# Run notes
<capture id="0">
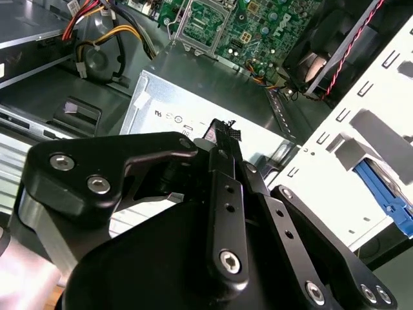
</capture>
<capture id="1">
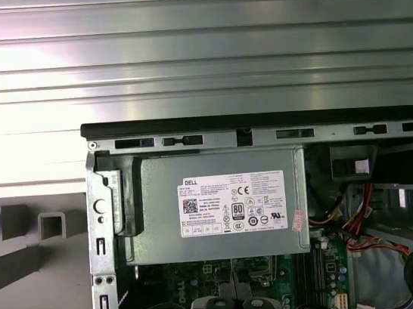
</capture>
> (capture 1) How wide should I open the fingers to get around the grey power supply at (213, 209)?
approximately 7.5 centimeters
